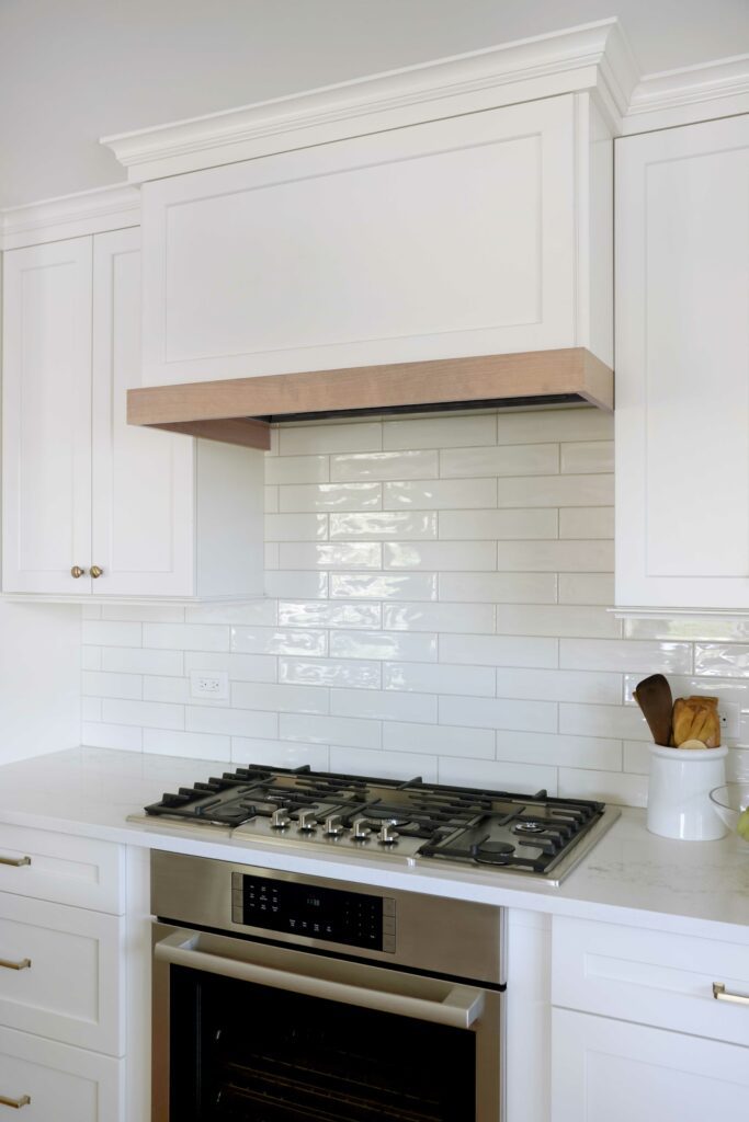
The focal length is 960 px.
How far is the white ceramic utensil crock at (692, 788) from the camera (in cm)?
195.7
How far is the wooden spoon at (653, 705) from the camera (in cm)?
201.6
